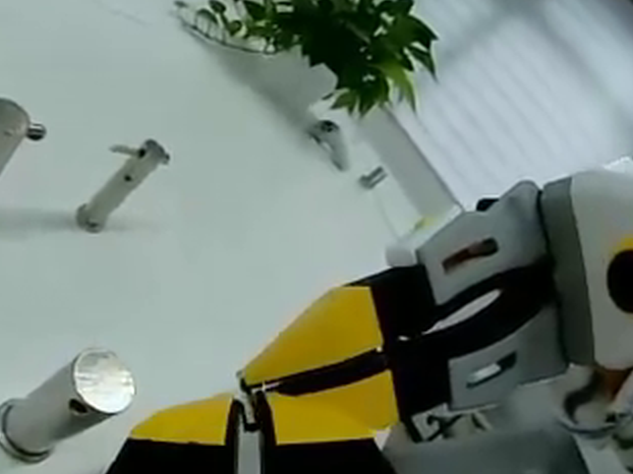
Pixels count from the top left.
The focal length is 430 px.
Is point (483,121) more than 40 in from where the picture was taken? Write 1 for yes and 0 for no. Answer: 1
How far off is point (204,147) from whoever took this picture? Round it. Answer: 16 in
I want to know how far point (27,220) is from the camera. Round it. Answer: 7 in
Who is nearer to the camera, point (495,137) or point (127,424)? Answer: point (127,424)
